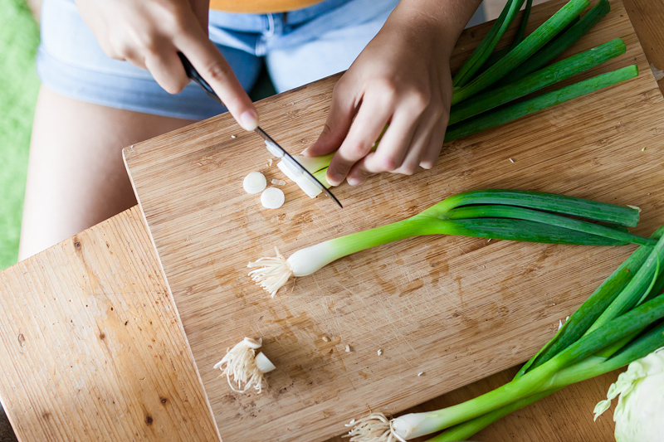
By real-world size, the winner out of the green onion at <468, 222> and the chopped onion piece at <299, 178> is the green onion.
